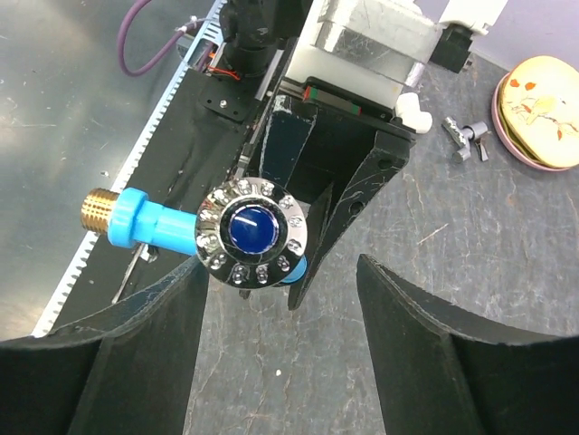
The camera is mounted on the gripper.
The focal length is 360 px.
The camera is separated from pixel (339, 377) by 18 inches.
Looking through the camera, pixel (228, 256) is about 4 inches away.
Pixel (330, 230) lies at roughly 8 inches from the camera.
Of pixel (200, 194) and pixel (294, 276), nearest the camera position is pixel (294, 276).
